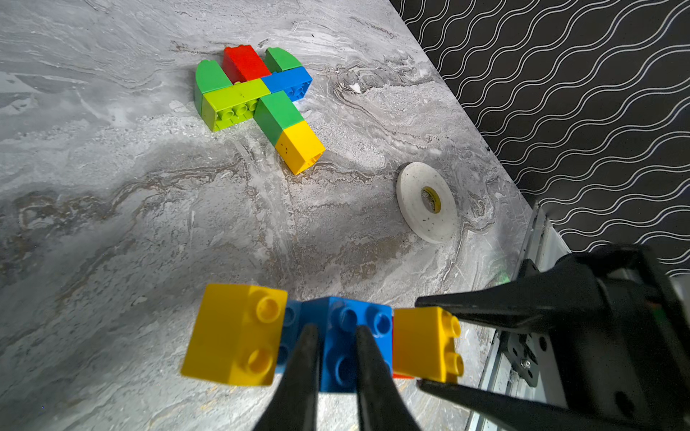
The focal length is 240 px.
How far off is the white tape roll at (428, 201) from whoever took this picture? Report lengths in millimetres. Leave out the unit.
372
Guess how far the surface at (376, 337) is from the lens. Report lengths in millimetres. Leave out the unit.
102
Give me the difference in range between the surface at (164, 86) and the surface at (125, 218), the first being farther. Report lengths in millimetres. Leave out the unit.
49
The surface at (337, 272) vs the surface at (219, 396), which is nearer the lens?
surface at (219, 396)
